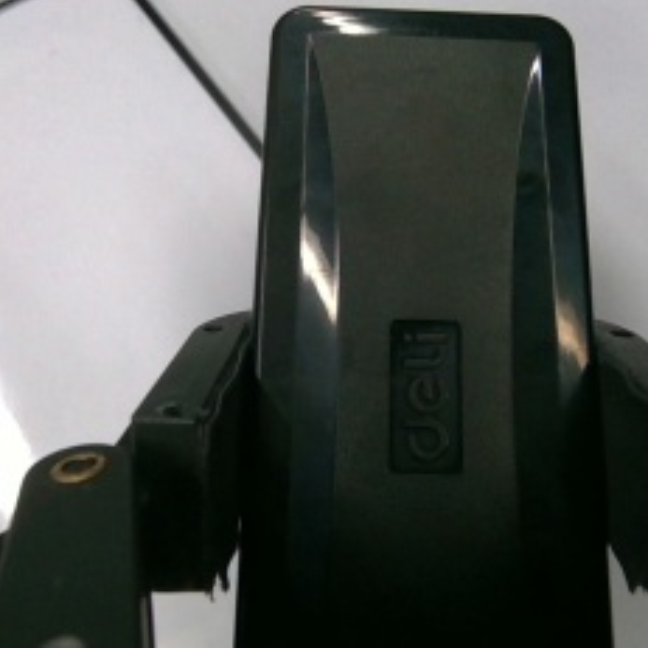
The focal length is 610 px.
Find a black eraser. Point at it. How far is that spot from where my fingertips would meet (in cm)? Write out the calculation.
Where the fingertips would meet: pixel (395, 346), depth ≈ 11.2 cm
Black eraser: pixel (419, 324), depth ≈ 7.5 cm
Forward = object depth − fingertip depth = 7.5 − 11.2 = -3.7 cm
Right of the fingertips ≈ 0.0 cm
Down from the fingertips ≈ -0.5 cm
Straight-line distance = √(forward² + right² + down²) = √((-3.7)² + 0.0² + (-0.5)²) = 3.7 cm
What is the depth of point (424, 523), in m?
0.068
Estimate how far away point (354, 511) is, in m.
0.069
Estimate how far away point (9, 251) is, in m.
0.163
